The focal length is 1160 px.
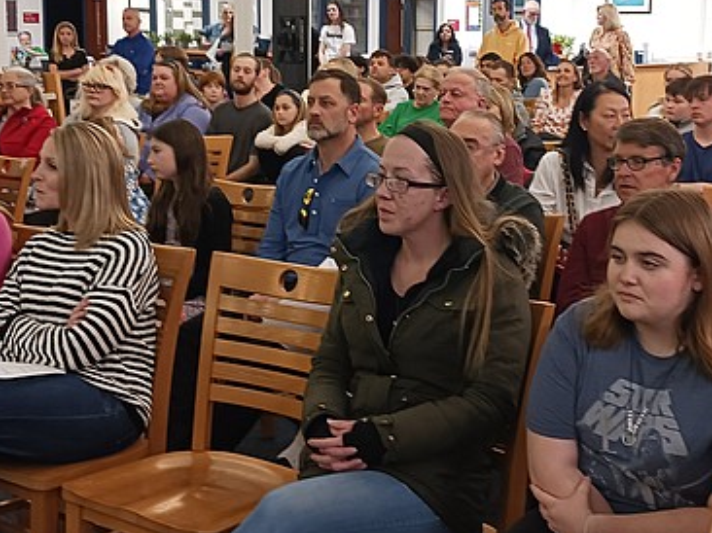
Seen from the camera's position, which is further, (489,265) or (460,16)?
(460,16)

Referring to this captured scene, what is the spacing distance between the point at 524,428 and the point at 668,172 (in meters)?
1.11

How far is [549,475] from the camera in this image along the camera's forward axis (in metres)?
2.10

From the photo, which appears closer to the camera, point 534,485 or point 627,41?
point 534,485

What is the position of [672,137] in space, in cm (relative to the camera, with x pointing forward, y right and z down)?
(323, 89, -37)

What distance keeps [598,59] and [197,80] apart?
298 cm

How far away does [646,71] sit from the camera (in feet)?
34.6

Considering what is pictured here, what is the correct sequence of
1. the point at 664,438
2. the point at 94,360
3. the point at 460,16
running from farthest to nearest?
the point at 460,16, the point at 94,360, the point at 664,438

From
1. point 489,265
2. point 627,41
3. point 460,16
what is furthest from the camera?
point 460,16

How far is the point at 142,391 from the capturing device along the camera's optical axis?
2.94 metres

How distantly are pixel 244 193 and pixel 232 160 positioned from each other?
69.7 inches

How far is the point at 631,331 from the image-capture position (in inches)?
83.9

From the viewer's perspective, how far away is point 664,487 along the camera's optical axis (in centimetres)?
205

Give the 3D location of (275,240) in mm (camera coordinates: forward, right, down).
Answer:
(4018, -276, -93)

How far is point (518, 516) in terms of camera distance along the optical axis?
96.8 inches

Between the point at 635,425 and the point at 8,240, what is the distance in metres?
1.90

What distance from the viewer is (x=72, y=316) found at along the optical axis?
9.43ft

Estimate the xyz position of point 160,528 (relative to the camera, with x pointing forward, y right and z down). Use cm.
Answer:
(247, -40, 54)

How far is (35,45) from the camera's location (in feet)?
57.3

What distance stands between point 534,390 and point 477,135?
1.67 m

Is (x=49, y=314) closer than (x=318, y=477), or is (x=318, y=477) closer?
(x=318, y=477)

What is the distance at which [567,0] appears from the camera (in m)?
19.3

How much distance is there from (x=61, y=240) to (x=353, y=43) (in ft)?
37.1
